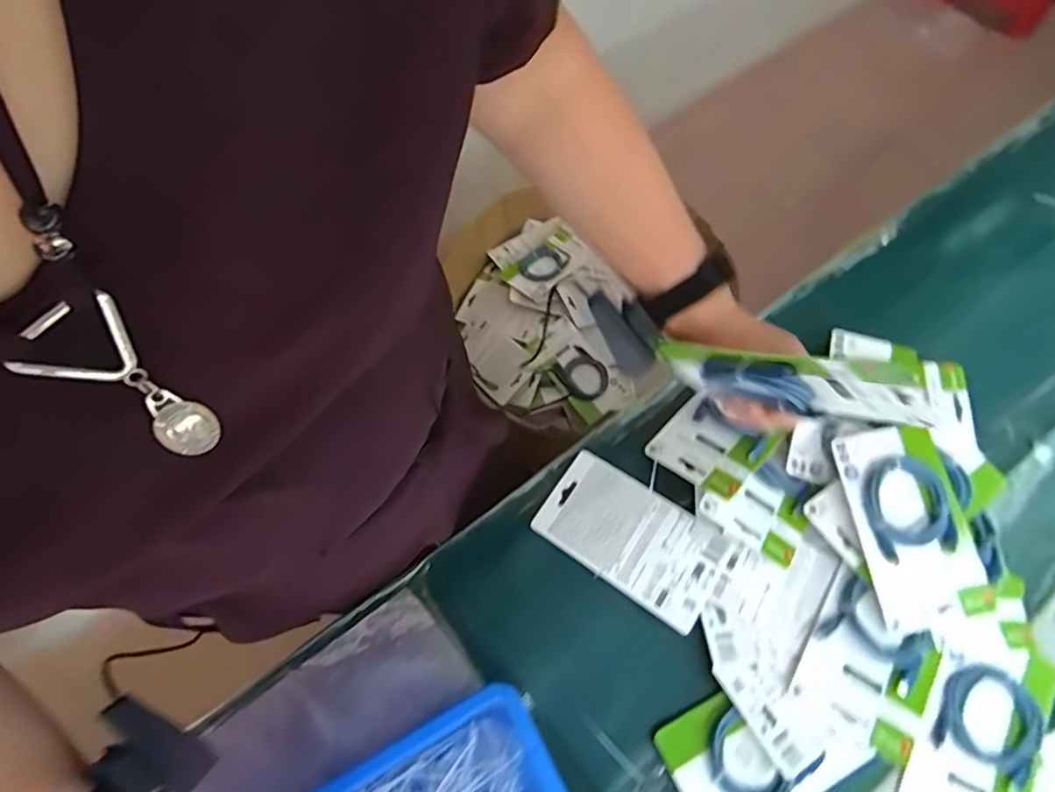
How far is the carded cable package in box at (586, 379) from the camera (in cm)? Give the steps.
Edges: (559, 349), (621, 409)
Physical span ≈ 15.3 cm
Span in pixels = √((621 − 559)² + (409 − 349)²) = 86 px
Focal length ≈ 570 px
Distance from the camera = focal length × physical span ÷ span in pixels = 570 × 15.3 ÷ 86 = 101.4 cm
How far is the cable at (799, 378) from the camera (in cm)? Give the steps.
Edges: (674, 374), (929, 400)
Physical span ≈ 18.5 cm
Span in pixels = √((929 − 674)² + (400 − 374)²) = 256 px
Distance from the camera = focal length × physical span ÷ span in pixels = 570 × 18.5 ÷ 256 = 41.2 cm
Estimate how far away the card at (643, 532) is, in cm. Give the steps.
Edges: (563, 474), (724, 587)
Physical span ≈ 19.8 cm
Span in pixels = √((724 − 563)² + (587 − 474)²) = 197 px
Distance from the camera = focal length × physical span ÷ span in pixels = 570 × 19.8 ÷ 197 = 57.3 cm
